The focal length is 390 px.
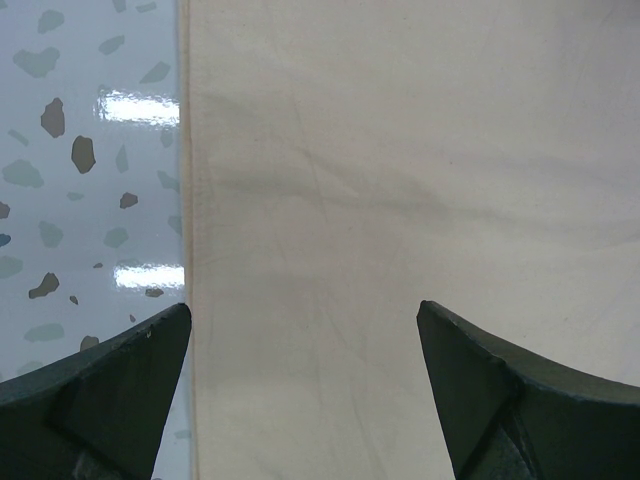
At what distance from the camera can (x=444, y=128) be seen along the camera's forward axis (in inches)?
10.16

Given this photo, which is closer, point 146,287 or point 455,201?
point 146,287

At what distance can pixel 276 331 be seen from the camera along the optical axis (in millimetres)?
259

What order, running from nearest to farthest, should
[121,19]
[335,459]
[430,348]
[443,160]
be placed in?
[430,348] < [121,19] < [443,160] < [335,459]

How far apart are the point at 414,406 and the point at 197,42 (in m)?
0.284

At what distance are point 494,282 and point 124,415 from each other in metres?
0.258

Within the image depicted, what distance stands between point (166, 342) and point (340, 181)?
0.157 metres

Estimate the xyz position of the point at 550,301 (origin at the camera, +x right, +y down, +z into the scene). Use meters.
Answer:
(0.174, 0.045, 0.300)

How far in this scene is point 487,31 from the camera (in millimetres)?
253

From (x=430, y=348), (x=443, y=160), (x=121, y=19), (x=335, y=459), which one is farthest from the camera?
(x=335, y=459)

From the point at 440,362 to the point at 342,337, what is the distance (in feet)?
0.497

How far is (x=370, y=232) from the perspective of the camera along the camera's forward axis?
26.0cm

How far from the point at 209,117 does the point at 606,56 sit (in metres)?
0.277

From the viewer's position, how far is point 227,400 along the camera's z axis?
0.260 metres

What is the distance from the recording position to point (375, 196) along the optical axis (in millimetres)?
256

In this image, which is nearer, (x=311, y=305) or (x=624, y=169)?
(x=311, y=305)

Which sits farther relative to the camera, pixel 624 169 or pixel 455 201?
pixel 624 169

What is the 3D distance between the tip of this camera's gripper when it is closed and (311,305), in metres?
0.114

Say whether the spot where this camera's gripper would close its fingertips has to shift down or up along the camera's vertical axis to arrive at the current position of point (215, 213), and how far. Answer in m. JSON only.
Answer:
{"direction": "up", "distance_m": 0.043}

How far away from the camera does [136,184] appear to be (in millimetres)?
227

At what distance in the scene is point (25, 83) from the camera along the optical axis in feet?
0.679

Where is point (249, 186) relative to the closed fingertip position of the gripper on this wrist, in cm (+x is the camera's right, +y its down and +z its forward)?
(-3.9, -5.9, 9.1)

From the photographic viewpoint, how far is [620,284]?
12.27 inches

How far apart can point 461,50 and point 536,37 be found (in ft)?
0.186

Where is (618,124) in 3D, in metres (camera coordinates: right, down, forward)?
(0.216, -0.088, 0.285)

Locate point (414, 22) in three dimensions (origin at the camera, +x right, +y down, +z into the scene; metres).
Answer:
(0.055, -0.138, 0.242)

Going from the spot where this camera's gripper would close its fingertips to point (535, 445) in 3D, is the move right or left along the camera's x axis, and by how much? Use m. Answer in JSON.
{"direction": "right", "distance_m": 0.046}
